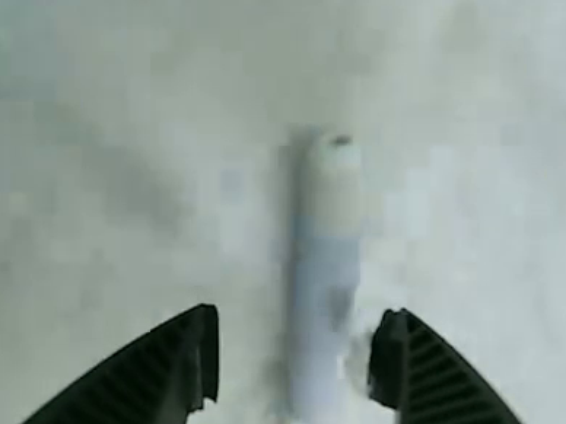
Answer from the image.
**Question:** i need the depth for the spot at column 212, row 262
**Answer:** roughly 16.2 cm

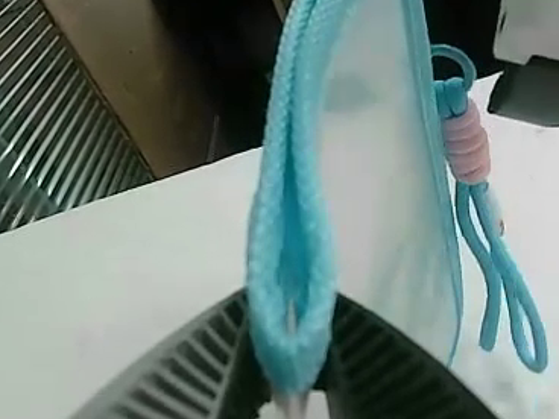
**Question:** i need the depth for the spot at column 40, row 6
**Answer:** roughly 126.7 cm

